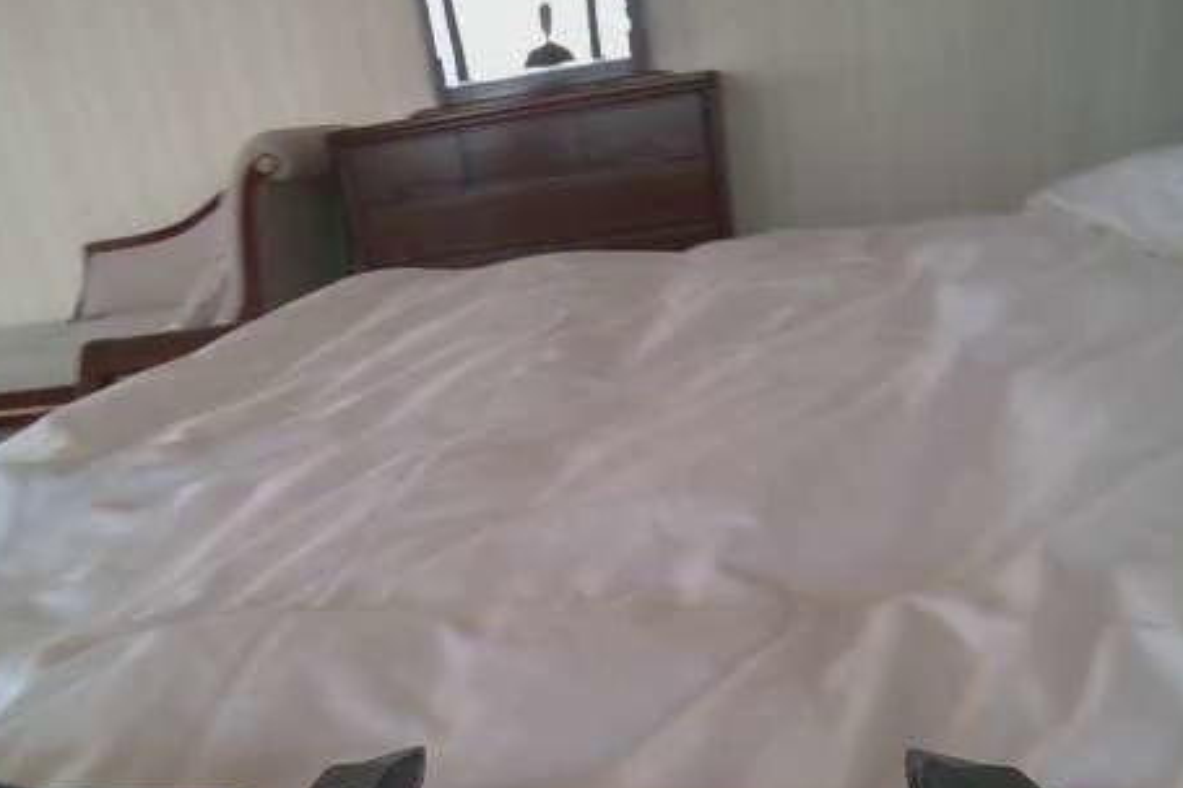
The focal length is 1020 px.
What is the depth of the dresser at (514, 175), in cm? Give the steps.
Physical size ≈ 112.7 cm
Edges: (343, 192), (724, 155)
Size in pixels = √((724 - 343)² + (192 - 155)²) = 383 px
Depth = focal length · physical size / size in pixels = 1020 · 112.7 / 383 = 300.1 cm
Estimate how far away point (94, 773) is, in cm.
39.9
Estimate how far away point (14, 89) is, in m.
3.46
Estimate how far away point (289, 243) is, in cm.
302.7
